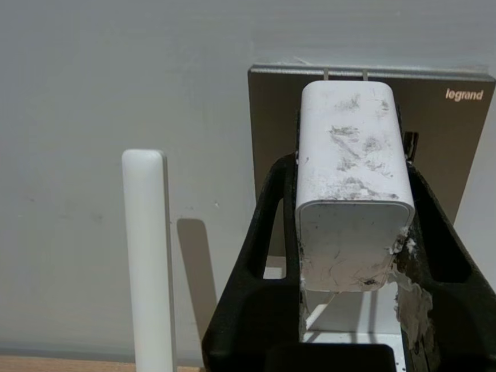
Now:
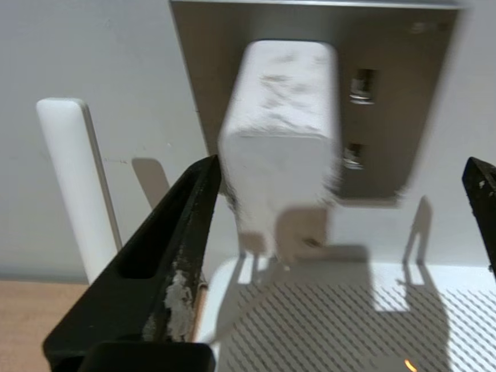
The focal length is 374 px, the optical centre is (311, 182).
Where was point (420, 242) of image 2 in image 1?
hidden
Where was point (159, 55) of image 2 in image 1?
[226, 115]
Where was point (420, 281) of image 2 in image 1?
hidden
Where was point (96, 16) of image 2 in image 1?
[175, 79]
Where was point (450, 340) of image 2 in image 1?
out of view
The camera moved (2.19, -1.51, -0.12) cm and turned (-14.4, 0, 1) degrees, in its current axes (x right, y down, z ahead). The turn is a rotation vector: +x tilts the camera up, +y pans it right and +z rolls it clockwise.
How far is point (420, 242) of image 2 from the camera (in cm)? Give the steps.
In image 1: hidden, so can't triangulate
Estimated depth ~ 21.0 cm
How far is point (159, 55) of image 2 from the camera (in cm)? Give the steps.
In image 1: (226, 115)
Lens distortion: small
Corrected for the turn = (226, 115) rotated by (14.4, 0, -1) degrees = (217, 13)
Shift in x = 217 - 159 = 58 px
Pixels from centre = 217 - 311 = -94 px
Depth = (focal length * move right - pixels from centre * move ahead) / shift = (374 * 2.19 - (-94) * (-0.12)) / 58 = (819.06 - 11.28) / 58 = 807.78 / 58 = 13.9 cm
